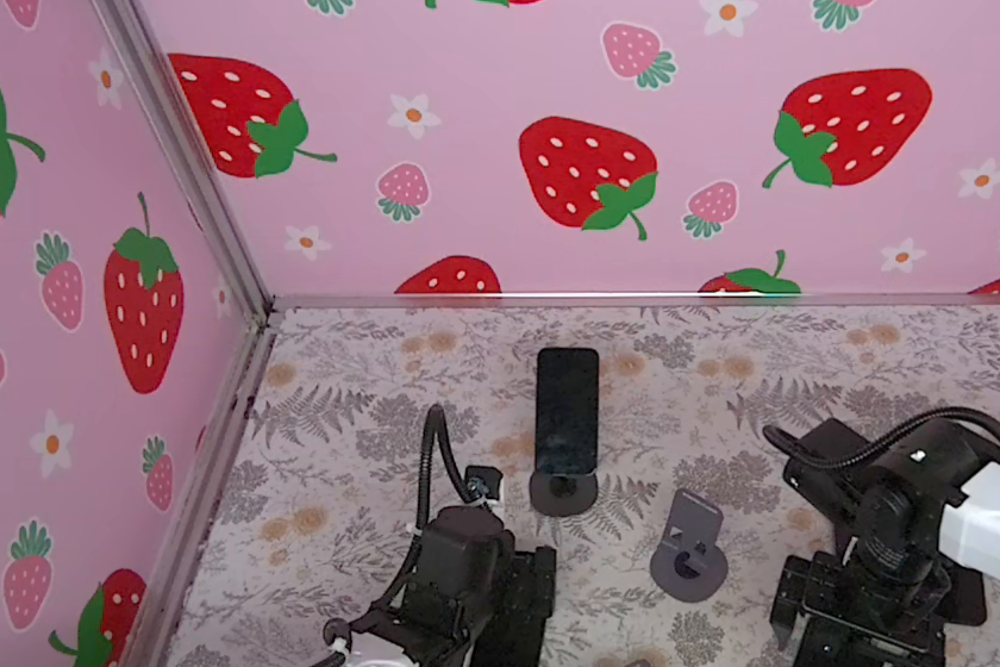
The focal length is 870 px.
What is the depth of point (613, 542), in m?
0.993
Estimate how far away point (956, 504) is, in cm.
54.5
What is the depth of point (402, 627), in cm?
67.6
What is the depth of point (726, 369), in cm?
116.0
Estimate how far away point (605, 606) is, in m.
0.943
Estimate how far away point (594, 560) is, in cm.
98.1
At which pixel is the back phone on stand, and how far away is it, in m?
(567, 380), 0.991 m
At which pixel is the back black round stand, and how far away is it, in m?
(552, 492), 1.033 m
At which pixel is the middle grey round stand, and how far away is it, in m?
(689, 563), 0.914 m
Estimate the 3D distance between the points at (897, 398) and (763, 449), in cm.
19.7
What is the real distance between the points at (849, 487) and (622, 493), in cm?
44.1
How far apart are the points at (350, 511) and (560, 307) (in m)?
0.405
